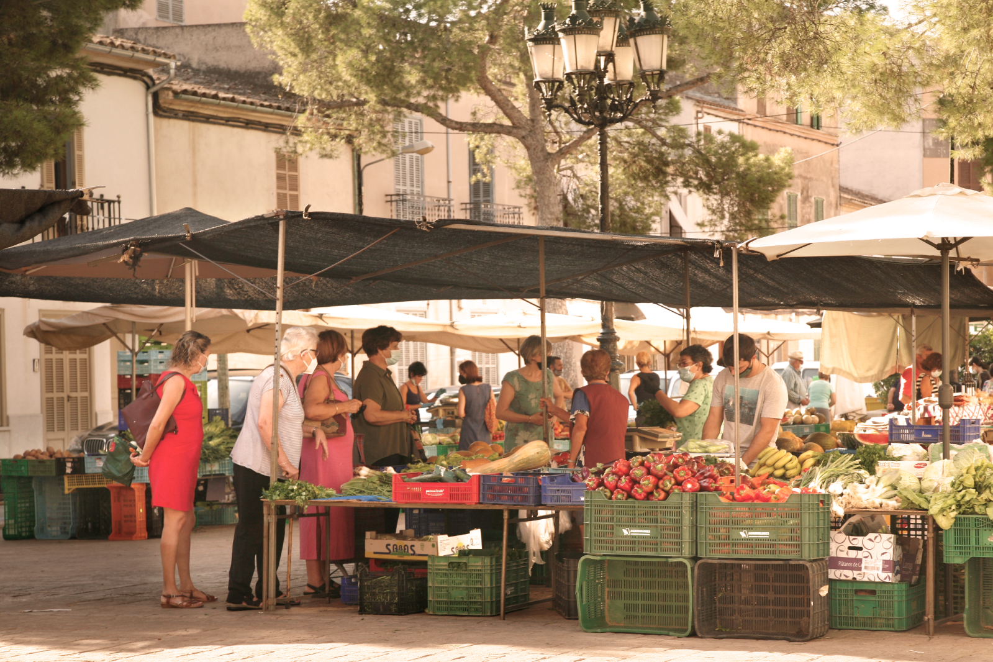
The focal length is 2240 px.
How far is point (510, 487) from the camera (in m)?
13.411
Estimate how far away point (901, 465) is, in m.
13.707
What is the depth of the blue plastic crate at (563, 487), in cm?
1329.9
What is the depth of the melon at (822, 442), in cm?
2269.6
